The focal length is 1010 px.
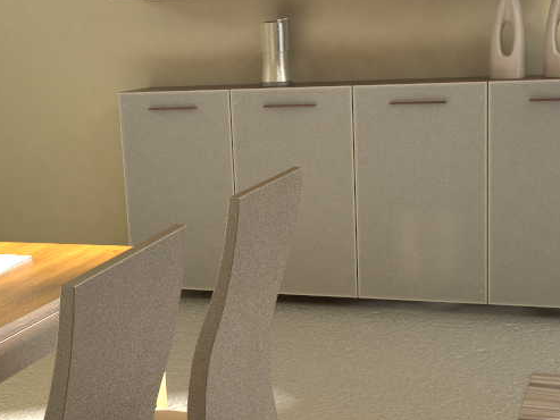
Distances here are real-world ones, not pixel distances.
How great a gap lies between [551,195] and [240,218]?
286 cm

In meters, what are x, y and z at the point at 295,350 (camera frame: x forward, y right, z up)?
(4.08, 0.06, -0.57)

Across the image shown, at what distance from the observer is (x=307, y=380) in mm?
3724

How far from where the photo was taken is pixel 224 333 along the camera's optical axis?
1.78 metres

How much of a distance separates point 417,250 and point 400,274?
0.45ft

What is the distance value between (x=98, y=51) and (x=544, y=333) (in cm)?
263

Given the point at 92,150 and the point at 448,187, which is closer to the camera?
the point at 448,187

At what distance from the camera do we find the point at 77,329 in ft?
3.77

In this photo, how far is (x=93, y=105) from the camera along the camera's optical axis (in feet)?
17.3

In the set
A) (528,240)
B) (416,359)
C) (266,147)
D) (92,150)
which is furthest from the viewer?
(92,150)

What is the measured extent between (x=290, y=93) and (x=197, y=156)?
0.55m

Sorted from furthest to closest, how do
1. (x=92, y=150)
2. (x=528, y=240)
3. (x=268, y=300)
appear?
(x=92, y=150) > (x=528, y=240) > (x=268, y=300)

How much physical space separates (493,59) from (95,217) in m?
2.26

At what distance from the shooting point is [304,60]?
4.87 meters

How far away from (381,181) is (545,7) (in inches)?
40.6

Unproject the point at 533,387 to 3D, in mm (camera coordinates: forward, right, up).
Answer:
(3566, 885, -623)

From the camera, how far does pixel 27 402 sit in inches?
142

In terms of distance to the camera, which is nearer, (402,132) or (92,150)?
(402,132)

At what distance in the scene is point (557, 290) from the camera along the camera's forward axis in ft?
14.3

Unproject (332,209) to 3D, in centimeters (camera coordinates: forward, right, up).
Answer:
(460, 24, 0)

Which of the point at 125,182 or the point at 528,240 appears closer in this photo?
the point at 528,240

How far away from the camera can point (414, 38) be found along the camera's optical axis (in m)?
4.68

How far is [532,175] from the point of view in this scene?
429 cm
